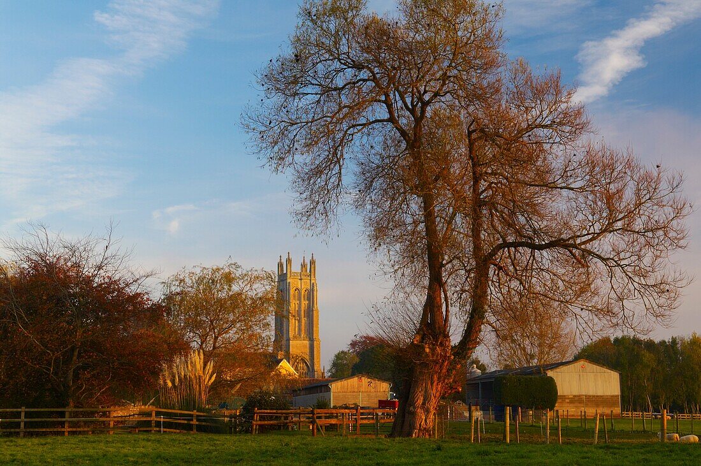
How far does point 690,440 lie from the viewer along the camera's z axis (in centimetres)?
2072

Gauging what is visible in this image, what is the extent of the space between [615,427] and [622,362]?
36601mm

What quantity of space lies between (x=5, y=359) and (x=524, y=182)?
18.2 metres

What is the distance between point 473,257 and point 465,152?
3.09 m

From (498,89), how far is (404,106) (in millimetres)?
2717

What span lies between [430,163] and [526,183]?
265 cm

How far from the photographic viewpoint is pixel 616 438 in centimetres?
2328

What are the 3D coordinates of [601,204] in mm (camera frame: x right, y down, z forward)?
(6586, -735, 17719)

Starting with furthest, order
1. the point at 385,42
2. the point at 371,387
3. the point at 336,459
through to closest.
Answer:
the point at 371,387 > the point at 385,42 > the point at 336,459

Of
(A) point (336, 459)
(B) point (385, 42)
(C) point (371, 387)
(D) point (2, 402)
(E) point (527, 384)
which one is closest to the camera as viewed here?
(A) point (336, 459)

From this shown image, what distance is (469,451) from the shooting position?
52.5 feet

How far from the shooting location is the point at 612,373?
4797 centimetres

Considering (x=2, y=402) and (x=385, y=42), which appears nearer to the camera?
(x=385, y=42)

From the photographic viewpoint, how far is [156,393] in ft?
89.8

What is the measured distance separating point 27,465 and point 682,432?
2858cm

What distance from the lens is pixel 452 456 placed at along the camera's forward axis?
50.1ft

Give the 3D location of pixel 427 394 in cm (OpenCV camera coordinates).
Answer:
(231, 484, 2020)

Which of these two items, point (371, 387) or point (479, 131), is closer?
point (479, 131)

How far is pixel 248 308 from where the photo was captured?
42344 millimetres

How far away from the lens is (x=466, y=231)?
1891 cm

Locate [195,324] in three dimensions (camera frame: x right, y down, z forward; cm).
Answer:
(-948, 563, 4150)

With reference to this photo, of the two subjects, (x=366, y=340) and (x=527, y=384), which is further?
(x=527, y=384)

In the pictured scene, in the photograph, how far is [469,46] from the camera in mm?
18703
